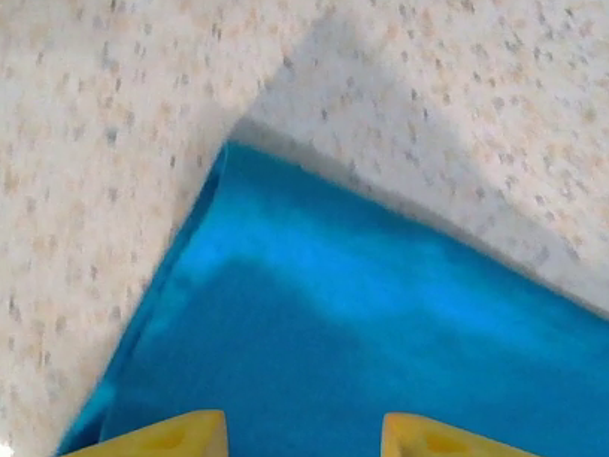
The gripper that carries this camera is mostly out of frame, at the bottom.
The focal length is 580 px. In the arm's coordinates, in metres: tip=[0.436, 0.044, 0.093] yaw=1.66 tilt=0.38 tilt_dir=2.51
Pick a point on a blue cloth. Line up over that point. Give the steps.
Blue cloth: at (306, 312)
Where the gripper would land: (236, 301)
Gap right in the picture: about 0.021 m
Gap up in the picture: about -0.005 m
Picture right, in the arm's axes = (cos(yaw), sin(yaw)) = (cos(1.66), sin(1.66)) = (-0.089, 0.996)
Picture up, in the arm's axes = (-sin(yaw), cos(yaw)) = (-0.996, -0.089)
Move = gap right * picture right + gap up * picture up = 0.021 * (-0.089, 0.996) + (-0.005) * (-0.996, -0.089) = (0.003, 0.021) m
Target = tip + move = (0.436, 0.044) + (0.003, 0.021) = (0.439, 0.065) m
Length of the move = sqrt(0.003^2 + 0.021^2) = 0.021 m
Lined up before the move (within 0.02 m)? 0.021 >= 0.02, so no
